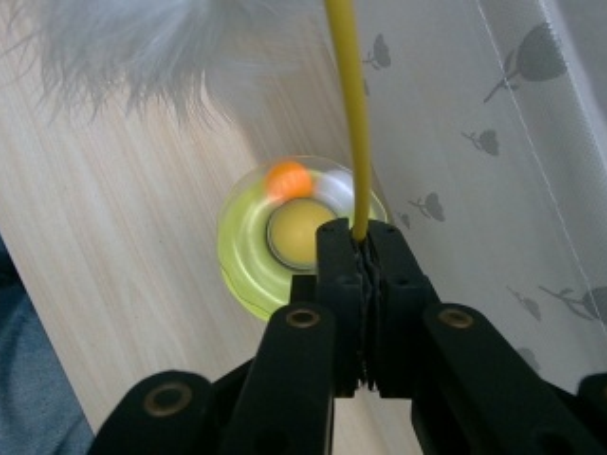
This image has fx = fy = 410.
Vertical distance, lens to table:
12.4 inches.
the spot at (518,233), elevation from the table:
5.8 inches.
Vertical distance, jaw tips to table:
8.0 inches.
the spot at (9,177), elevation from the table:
0.0 inches.
